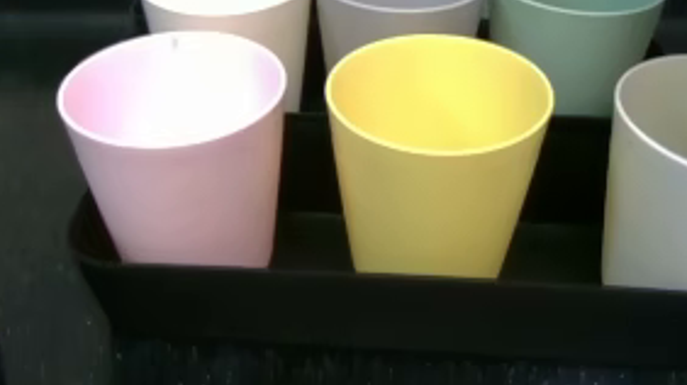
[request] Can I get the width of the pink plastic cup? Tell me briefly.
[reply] About 2.7in.
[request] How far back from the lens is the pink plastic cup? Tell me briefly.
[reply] 12.2in, roughly.
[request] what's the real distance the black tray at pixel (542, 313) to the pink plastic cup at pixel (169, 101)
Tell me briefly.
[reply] Roughly 6.3in in a straight line.
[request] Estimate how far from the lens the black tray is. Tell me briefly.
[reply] Close to 10.6in.
